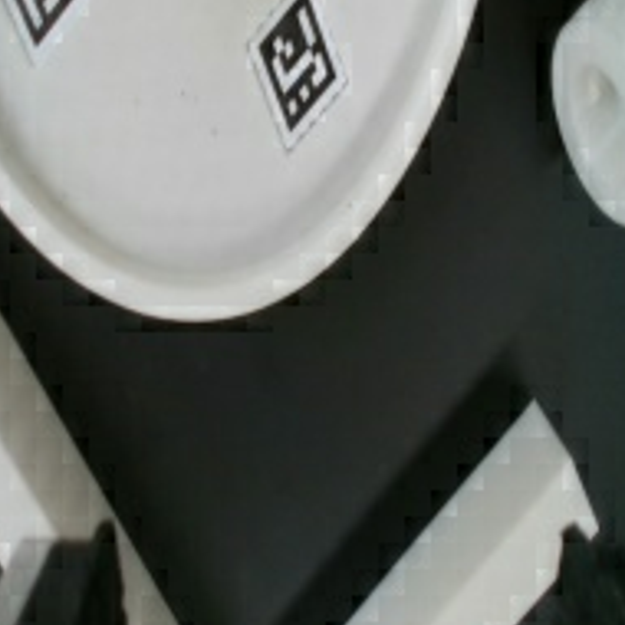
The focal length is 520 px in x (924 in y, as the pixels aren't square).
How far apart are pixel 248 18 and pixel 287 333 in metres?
0.07

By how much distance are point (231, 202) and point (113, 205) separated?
42 mm

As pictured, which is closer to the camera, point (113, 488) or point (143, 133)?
point (143, 133)

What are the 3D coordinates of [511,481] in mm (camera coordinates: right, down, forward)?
(73, 35, 192)

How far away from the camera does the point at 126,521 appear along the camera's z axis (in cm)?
20.8

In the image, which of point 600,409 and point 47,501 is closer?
point 47,501

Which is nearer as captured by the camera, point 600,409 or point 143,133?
point 143,133

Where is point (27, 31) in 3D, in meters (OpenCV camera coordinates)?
(-0.095, -0.053, 0.171)

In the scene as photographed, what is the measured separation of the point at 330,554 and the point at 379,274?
69mm

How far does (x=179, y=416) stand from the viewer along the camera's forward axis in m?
0.20

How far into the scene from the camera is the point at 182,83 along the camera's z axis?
0.18m

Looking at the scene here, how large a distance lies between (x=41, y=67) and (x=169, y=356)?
0.07m

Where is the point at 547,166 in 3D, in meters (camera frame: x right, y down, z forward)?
(0.086, -0.030, 0.193)

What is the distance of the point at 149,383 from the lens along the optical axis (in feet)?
0.65

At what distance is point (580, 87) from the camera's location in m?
0.17

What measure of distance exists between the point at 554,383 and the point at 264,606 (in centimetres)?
12.8

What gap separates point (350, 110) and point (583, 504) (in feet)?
0.37

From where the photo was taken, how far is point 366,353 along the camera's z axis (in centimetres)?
20.1

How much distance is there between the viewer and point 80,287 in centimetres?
19.1

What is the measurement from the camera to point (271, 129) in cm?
18.2

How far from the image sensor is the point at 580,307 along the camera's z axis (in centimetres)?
20.3
